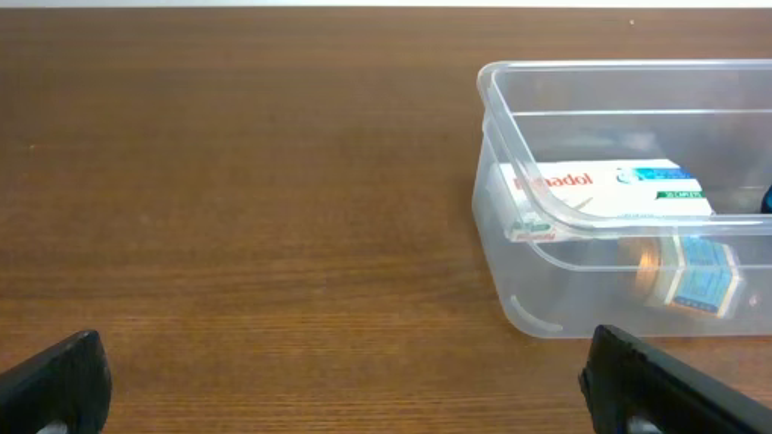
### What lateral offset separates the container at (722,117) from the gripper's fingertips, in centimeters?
From here, 23.6 cm right.

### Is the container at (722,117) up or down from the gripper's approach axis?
Move down.

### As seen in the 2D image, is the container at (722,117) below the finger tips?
No.

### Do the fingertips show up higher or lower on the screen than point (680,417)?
In the picture, the fingertips appear higher than point (680,417).

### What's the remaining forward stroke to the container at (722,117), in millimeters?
227 mm more.

